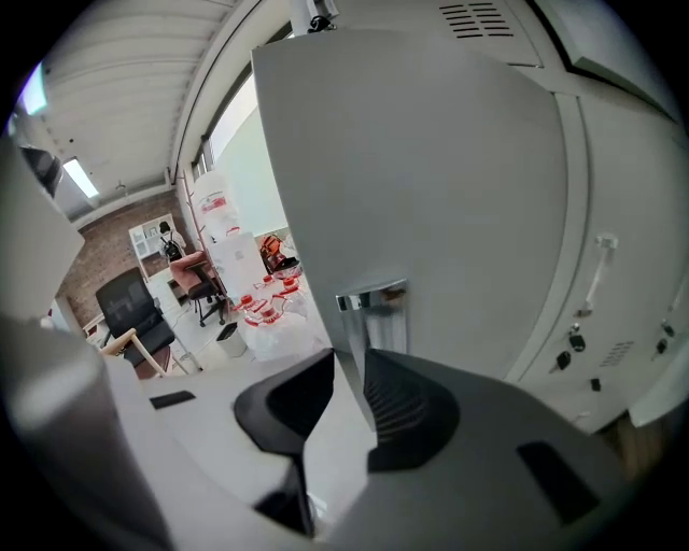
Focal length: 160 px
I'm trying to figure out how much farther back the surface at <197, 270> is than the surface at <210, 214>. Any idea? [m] around 0.58 meters
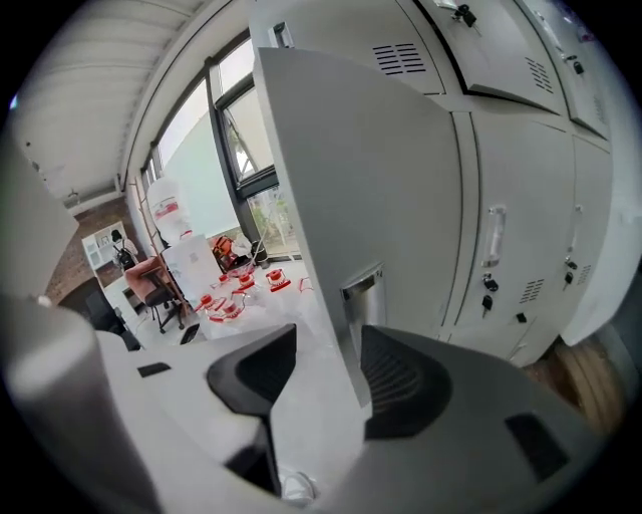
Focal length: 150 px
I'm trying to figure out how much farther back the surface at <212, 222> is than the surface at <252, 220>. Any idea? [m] around 0.23 meters
